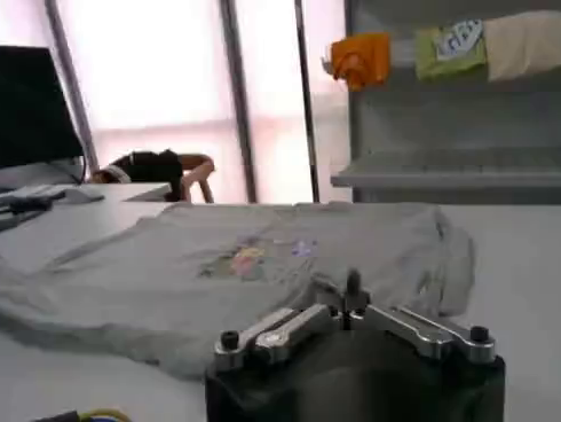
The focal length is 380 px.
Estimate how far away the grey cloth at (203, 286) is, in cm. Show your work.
Physical size ≈ 52.5 cm
Opposite edges: (15, 325), (465, 234)
Apparent size = sqrt((465 - 15)^2 + (325 - 234)^2) = 459 px
Depth = focal length * physical size / apparent size = 380 * 52.5 / 459 = 43.5 cm
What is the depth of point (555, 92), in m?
1.303
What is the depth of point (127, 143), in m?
2.345
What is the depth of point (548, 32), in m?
0.960
